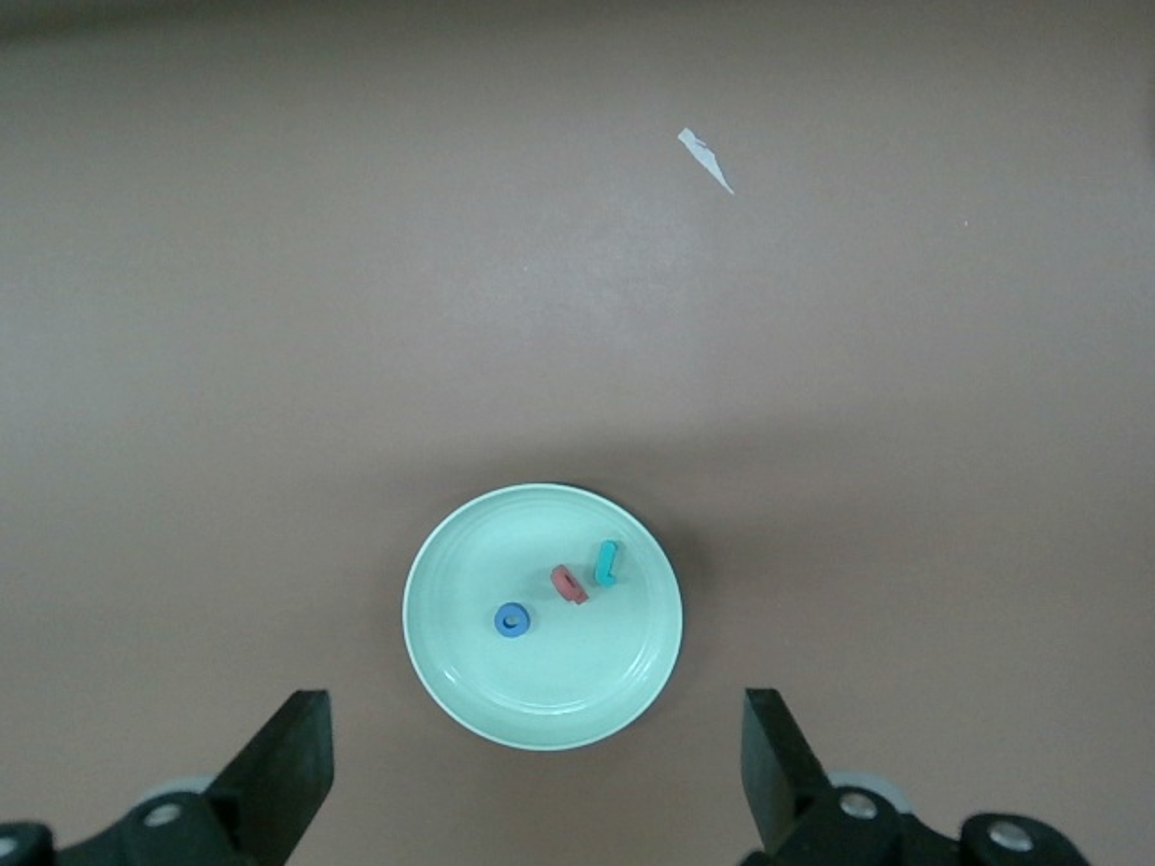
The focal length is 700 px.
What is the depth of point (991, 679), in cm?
51.4
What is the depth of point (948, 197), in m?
0.469
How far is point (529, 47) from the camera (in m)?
0.465
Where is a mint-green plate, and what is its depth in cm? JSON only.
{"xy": [567, 684], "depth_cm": 51.8}
